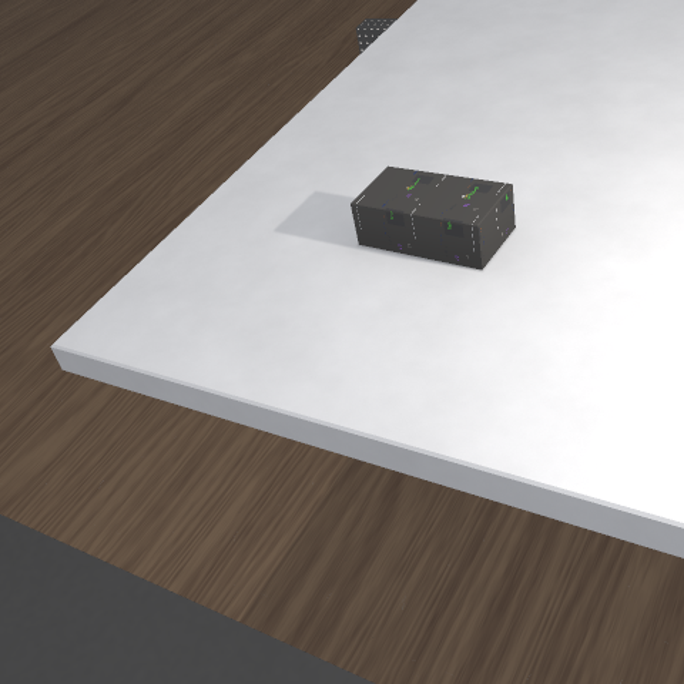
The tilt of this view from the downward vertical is 50 deg.
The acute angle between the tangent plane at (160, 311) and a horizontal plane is 0 deg.
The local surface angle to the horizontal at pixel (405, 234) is 90 deg.
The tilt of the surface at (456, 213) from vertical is 89 deg.
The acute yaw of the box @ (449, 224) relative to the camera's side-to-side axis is 33 deg.
